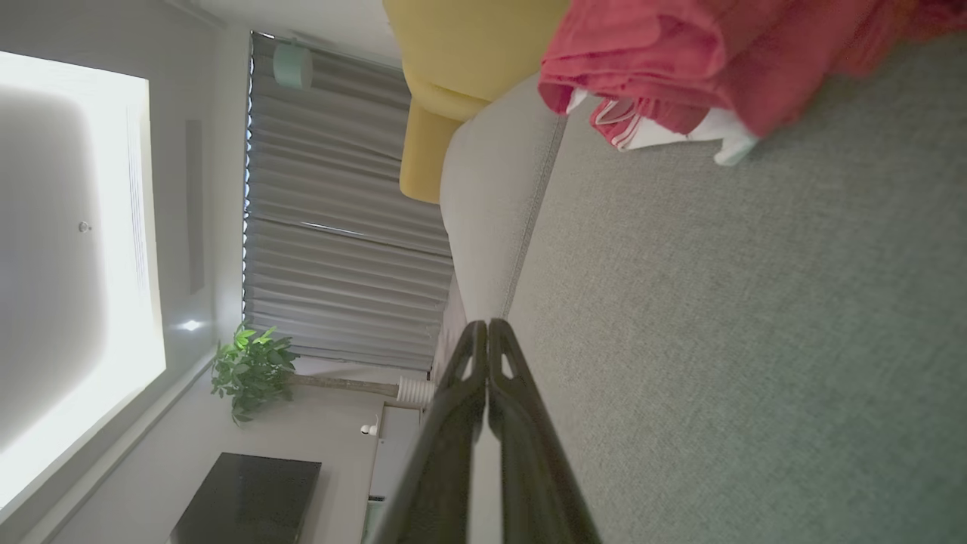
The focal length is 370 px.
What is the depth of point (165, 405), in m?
2.88
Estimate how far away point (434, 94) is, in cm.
157.9
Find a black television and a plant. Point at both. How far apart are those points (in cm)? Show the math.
Black television: at (249, 499), depth ≈ 233.5 cm
Plant: at (254, 366), depth ≈ 309.8 cm
Gap in the image plane ≈ 84.2 cm
Depth gap = 309.8 - 233.5 = 76.3 cm
Straight-line distance = √(gap in the image plane² + depth gap²) = √(84.2² + 76.3²) = 113.6 cm
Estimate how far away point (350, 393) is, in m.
3.54
